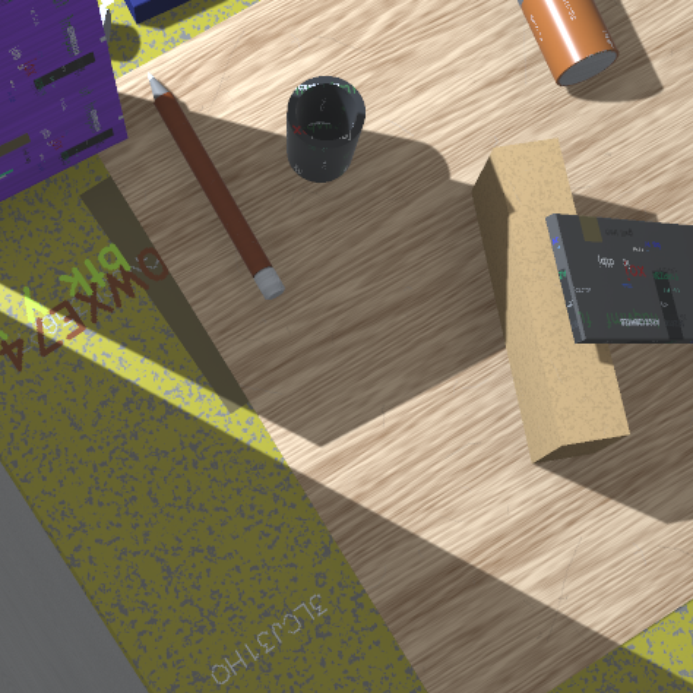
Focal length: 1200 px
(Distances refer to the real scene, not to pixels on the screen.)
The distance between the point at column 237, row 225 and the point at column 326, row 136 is 6.6 centimeters.
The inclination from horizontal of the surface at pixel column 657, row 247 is 33°.
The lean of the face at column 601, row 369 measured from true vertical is 90°.
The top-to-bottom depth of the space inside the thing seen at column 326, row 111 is 4.0 centimeters.
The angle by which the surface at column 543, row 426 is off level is 90°.
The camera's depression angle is 75°.
